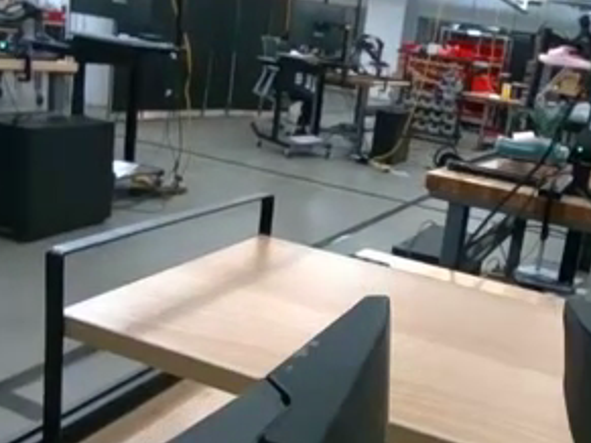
In this photo, of the surface at (x=106, y=183) and the surface at (x=470, y=80), the more distant one is the surface at (x=470, y=80).
Measured from the camera, the surface at (x=31, y=181) is 372 cm away.
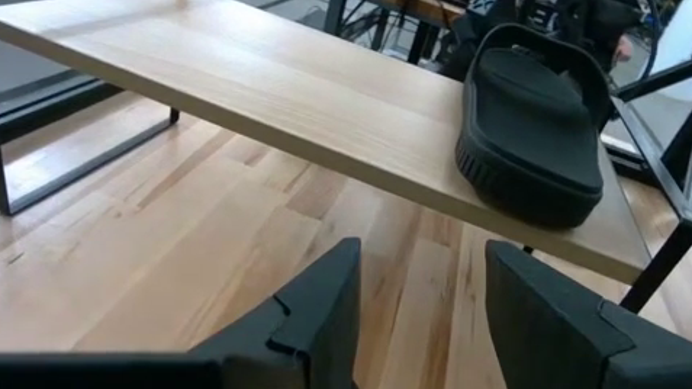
In this photo, of the surface at (x=679, y=161) and the surface at (x=222, y=50), the more distant one is the surface at (x=679, y=161).
Measured from the camera, the surface at (x=672, y=263) is 22 cm away.
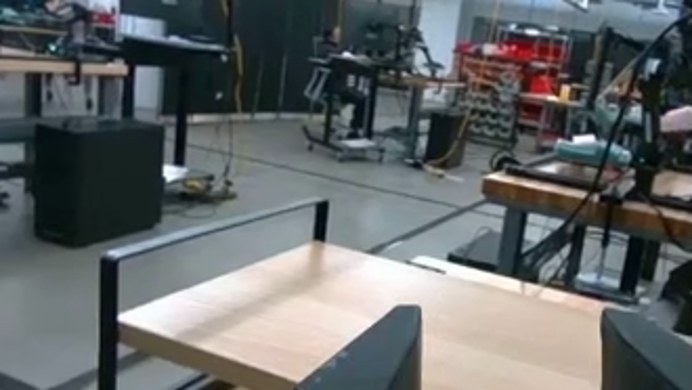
In this photo, of the surface at (x=110, y=147) and the surface at (x=615, y=323), the more distant one is the surface at (x=110, y=147).
Measured from the camera, the surface at (x=19, y=355) is 262 cm away.
